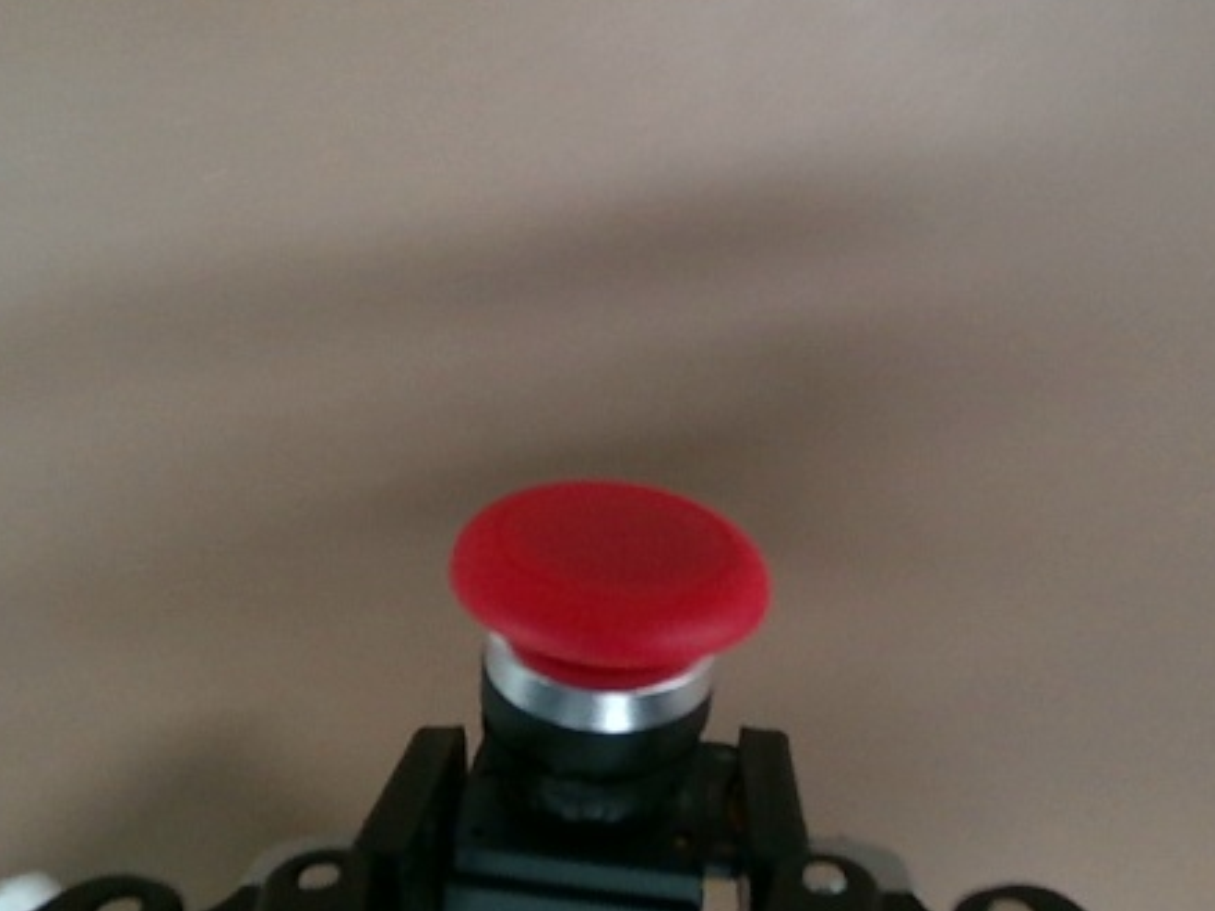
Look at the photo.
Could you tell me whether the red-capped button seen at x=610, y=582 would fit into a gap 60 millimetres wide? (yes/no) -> yes
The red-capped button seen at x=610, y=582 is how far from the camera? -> 128 millimetres
